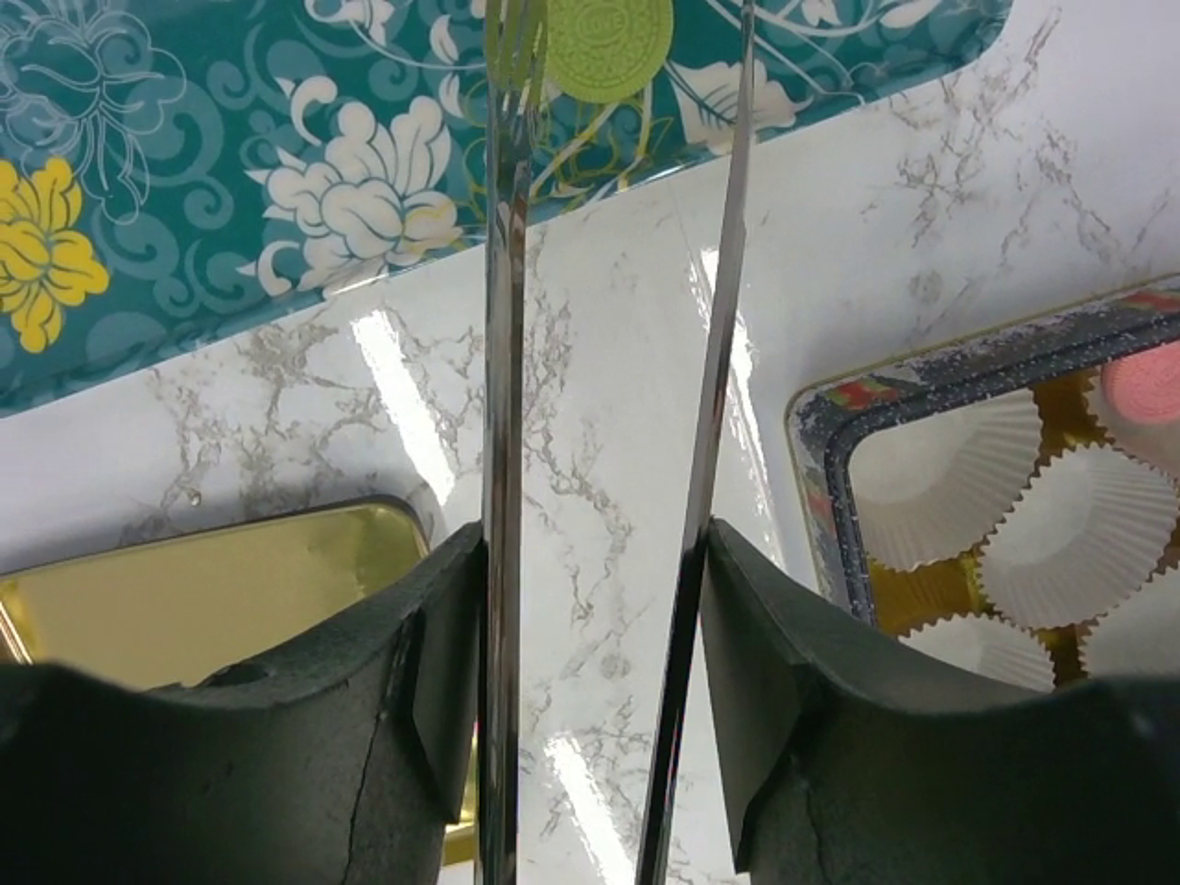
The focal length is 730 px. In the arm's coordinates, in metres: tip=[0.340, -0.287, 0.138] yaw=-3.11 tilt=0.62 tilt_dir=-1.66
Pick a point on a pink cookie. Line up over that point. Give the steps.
Pink cookie: pixel (1140, 386)
Going straight down, the gripper lands at: (568, 409)
Error right in the image ≈ 0.215 m
Error up in the image ≈ 0.007 m
Image right, in the arm's axes = (cos(yaw), sin(yaw)) = (cos(-3.11), sin(-3.11)) = (-1.000, -0.032)
Image up, in the arm's axes = (-sin(yaw), cos(yaw)) = (0.032, -1.000)
Move = error right * image right + error up * image up = 0.215 * (-1.000, -0.032) + 0.007 * (0.032, -1.000) = (-0.215, -0.014) m
New position = tip + move = (0.340, -0.287) + (-0.215, -0.014) = (0.125, -0.301) m
Length of the move = sqrt((-0.215)^2 + (-0.014)^2) = 0.215 m
Lined up already (within 0.02 m)? 0.215 >= 0.02, so no
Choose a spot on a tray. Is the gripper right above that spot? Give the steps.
Tray: pixel (218, 165)
Going straight down, the gripper lands at: (568, 409)
Error right in the image ≈ -0.110 m
Error up in the image ≈ 0.085 m
Image right, in the arm's axes = (cos(yaw), sin(yaw)) = (cos(-3.11), sin(-3.11)) = (-1.000, -0.032)
Image up, in the arm's axes = (-sin(yaw), cos(yaw)) = (0.032, -1.000)
Move = error right * image right + error up * image up = -0.110 * (-1.000, -0.032) + 0.085 * (0.032, -1.000) = (0.113, -0.081) m
New position = tip + move = (0.340, -0.287) + (0.113, -0.081) = (0.453, -0.368) m
Length of the move = sqrt(0.113^2 + (-0.081)^2) = 0.139 m
Lined up (within 0.02 m)? 0.139 >= 0.02, so no
